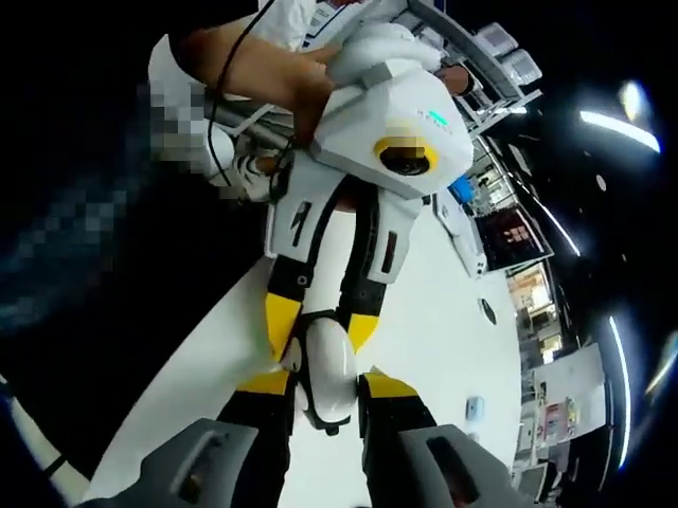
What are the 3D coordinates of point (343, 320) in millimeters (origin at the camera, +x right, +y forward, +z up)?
(8, 144, -35)

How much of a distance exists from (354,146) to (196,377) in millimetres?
151

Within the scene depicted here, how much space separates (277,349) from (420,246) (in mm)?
307

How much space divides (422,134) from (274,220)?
87mm

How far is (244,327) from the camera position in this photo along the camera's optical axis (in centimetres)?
13.8

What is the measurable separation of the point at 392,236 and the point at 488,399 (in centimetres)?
48.8

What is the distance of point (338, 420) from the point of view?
0.103 meters

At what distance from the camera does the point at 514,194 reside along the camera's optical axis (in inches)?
171.20

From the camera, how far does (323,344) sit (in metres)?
0.114

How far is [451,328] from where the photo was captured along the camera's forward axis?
0.323 meters

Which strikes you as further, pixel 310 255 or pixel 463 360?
pixel 463 360

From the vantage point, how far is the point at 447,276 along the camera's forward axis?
392mm

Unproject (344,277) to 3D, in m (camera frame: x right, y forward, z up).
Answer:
(0.010, 0.157, -0.007)

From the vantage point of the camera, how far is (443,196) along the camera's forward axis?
605mm

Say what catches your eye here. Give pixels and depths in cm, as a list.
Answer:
- white case (326, 370): 10.6 cm

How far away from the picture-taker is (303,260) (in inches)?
4.94

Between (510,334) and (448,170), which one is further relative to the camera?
(510,334)

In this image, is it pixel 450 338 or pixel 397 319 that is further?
pixel 450 338
